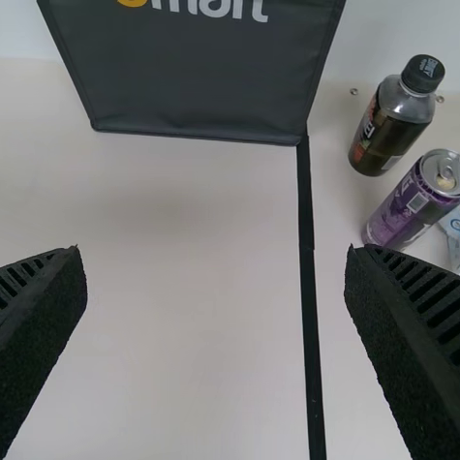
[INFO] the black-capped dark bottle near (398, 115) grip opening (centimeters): 6.7
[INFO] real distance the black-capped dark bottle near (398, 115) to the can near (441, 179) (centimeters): 10.6
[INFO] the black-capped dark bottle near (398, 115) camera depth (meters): 0.421
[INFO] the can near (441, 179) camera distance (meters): 0.353
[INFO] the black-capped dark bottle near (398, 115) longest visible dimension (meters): 0.163
